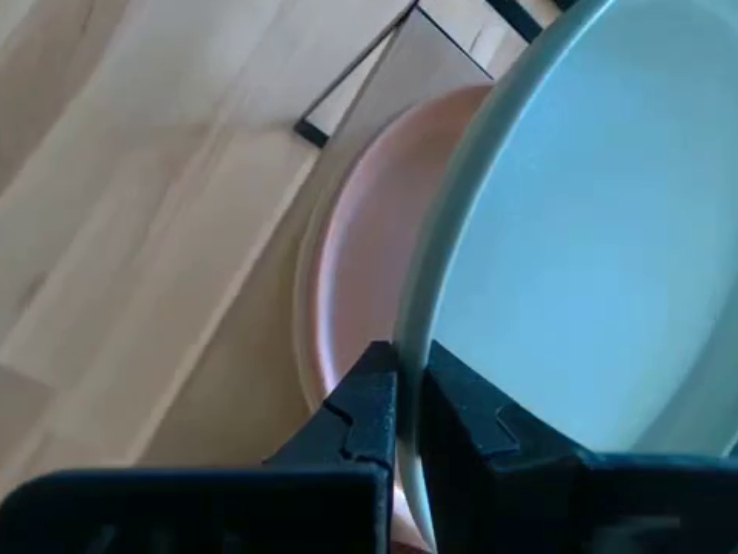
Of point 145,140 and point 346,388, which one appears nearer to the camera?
point 346,388

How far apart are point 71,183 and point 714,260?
0.319 metres

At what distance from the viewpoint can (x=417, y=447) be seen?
0.092m

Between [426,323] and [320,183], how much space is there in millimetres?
120

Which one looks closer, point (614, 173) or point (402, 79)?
point (614, 173)

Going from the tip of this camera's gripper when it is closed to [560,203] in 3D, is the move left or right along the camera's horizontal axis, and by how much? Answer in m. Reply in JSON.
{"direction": "right", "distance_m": 0.042}

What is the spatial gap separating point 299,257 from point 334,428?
131mm

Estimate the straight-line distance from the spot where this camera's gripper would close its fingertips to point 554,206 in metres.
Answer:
0.058

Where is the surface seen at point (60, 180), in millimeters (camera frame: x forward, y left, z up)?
(283, 179, 56)

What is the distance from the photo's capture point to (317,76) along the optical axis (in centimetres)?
35.6

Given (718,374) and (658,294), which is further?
(718,374)

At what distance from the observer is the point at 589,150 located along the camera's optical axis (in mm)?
128

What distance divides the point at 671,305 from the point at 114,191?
29.2 cm

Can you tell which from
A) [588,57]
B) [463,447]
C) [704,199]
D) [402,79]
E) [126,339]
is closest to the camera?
[463,447]

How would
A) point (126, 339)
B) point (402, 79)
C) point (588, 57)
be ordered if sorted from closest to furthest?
point (588, 57)
point (402, 79)
point (126, 339)

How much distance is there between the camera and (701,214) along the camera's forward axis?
16.6 cm

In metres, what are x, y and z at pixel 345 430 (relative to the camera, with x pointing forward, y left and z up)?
(0.066, 0.003, -0.020)

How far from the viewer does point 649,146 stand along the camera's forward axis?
14.1 cm

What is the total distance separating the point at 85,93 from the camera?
0.949 ft

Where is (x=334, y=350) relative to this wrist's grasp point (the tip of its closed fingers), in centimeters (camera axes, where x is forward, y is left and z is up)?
(7.4, 2.0, -0.8)

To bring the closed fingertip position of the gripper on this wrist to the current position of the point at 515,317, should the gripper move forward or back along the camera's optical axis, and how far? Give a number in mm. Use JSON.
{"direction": "forward", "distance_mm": 26}

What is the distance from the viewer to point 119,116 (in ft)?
0.976

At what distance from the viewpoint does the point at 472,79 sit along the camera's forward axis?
0.230 m

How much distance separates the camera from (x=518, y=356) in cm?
14.1

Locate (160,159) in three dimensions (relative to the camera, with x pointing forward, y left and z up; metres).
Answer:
(0.308, 0.131, 0.074)

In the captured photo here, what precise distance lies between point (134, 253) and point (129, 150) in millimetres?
63

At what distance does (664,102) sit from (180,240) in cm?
26.7
